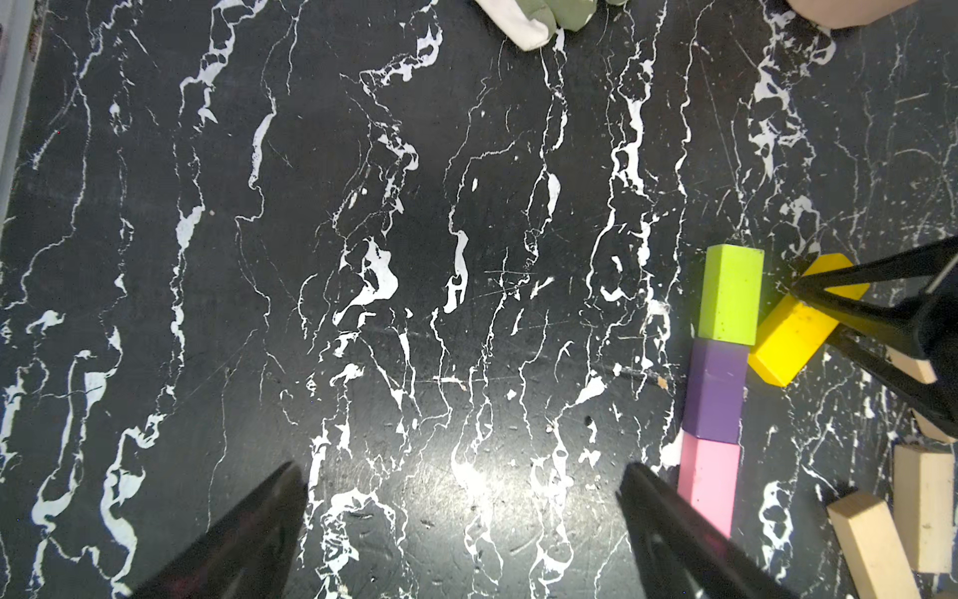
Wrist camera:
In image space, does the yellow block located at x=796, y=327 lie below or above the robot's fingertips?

above

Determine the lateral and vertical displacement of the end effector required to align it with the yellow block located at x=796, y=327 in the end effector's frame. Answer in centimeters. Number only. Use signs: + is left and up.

[-21.8, -3.1]

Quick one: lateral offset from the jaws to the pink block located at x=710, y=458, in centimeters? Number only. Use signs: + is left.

-15.7

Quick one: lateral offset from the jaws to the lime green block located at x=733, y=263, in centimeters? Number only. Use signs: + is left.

-17.5

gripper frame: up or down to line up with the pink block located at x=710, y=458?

down

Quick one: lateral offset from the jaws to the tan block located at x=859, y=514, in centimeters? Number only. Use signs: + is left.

-25.9

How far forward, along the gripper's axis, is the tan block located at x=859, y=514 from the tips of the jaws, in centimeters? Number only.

7.4

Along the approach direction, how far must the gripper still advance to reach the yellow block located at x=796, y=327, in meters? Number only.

0.126

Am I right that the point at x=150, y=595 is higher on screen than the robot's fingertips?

no

